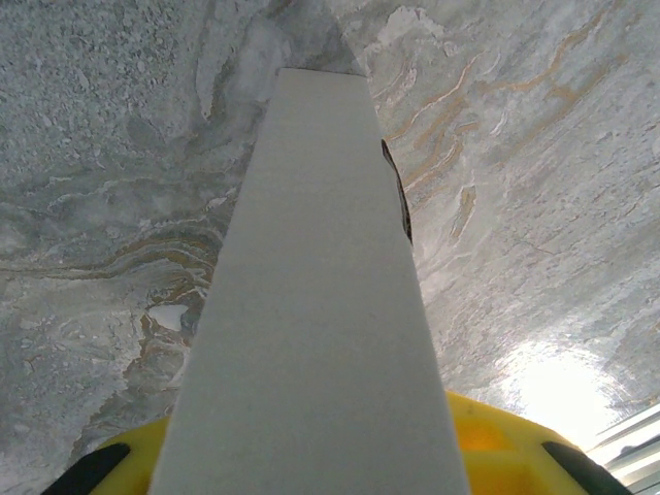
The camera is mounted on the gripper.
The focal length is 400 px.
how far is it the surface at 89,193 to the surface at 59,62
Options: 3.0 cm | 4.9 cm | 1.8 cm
4.9 cm
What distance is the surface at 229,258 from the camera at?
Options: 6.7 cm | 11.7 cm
6.7 cm
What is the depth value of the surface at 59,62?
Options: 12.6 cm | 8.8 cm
12.6 cm
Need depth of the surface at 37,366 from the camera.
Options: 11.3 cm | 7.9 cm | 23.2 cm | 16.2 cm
23.2 cm
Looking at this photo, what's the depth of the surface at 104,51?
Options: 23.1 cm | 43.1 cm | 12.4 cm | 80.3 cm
12.4 cm
